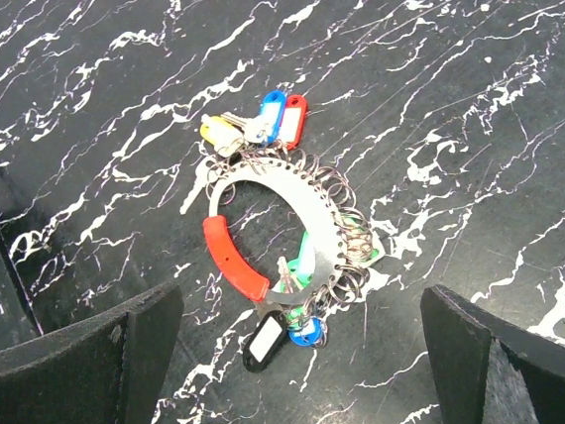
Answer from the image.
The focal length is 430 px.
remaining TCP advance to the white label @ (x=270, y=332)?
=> 6.0 cm
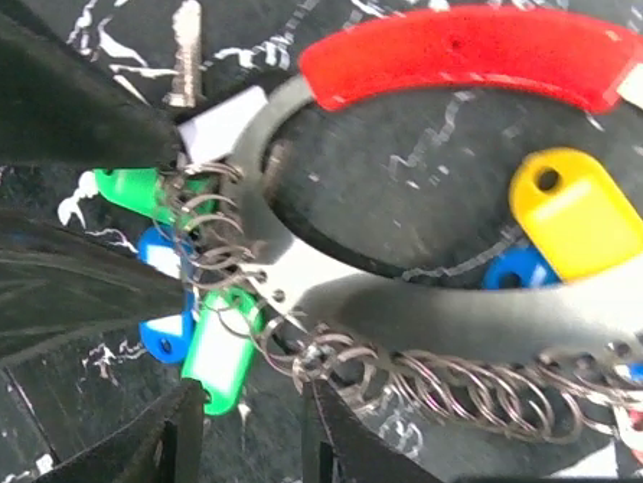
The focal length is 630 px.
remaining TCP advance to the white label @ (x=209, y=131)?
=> 8.3 cm
